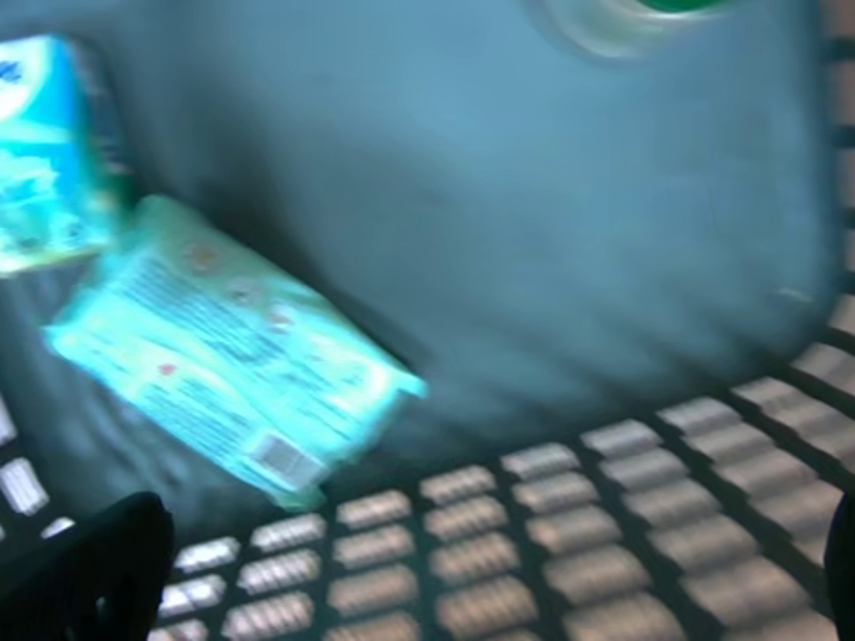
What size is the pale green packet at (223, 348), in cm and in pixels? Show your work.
Physical size ≈ 12.4 cm
Endpoints: (101, 260), (364, 450)
Size in pixels = √((364 - 101)² + (450 - 260)²) = 324 px
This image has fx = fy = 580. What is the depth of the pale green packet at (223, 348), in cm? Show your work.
Distance from the camera = focal length · physical size / size in pixels = 580 · 12.4 / 324 = 22.2 cm
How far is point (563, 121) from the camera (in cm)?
24.7
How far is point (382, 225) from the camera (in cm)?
24.4
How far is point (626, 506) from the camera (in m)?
0.208
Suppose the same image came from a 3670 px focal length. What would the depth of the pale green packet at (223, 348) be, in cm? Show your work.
Distance from the camera = focal length · physical size / size in pixels = 3670 · 12.4 / 324 = 140.5 cm
